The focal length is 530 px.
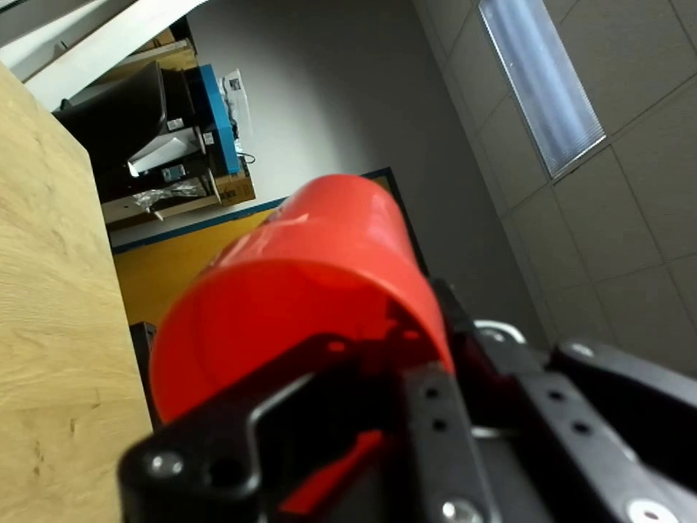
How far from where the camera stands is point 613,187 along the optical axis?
3029 mm

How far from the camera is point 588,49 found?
289.3 centimetres

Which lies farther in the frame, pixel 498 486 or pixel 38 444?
pixel 38 444

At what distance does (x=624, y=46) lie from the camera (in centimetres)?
267.4

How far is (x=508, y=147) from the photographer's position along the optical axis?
383.2 cm

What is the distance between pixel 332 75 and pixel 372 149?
0.688 meters

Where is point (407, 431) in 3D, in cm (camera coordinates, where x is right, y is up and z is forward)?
(1.0, -2.8, 8.8)

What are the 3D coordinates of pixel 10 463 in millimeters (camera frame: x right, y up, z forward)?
(-224, -134, 339)

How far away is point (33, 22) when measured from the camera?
198.5 cm

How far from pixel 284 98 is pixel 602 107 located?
2265mm

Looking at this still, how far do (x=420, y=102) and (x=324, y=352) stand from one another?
4448 millimetres

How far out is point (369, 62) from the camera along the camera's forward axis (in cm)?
432.5

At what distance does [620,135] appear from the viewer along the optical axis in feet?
9.400

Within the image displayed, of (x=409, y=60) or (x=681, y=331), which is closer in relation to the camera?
(x=681, y=331)

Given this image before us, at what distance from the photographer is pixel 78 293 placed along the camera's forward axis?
0.530m

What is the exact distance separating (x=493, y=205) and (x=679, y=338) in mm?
1696

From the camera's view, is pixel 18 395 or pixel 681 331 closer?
pixel 18 395
